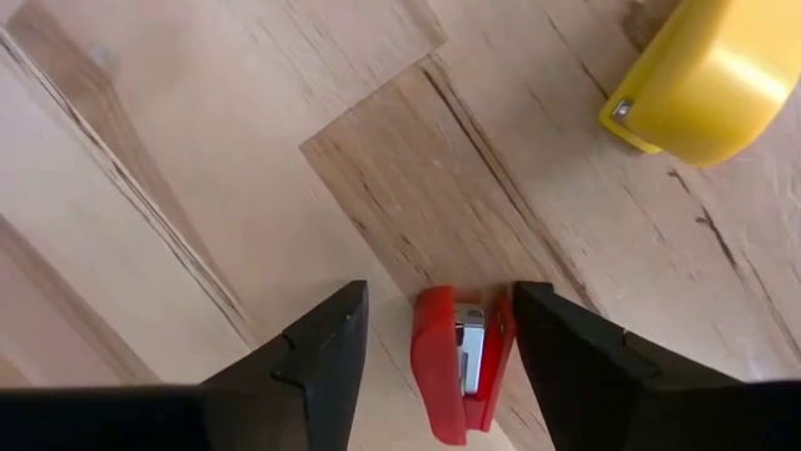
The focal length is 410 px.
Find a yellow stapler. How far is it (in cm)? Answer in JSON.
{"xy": [701, 80], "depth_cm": 6.7}
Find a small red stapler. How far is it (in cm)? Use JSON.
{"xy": [462, 361], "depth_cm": 10.1}
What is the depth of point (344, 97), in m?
0.10
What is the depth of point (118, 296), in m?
0.12
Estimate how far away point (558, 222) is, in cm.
10.2
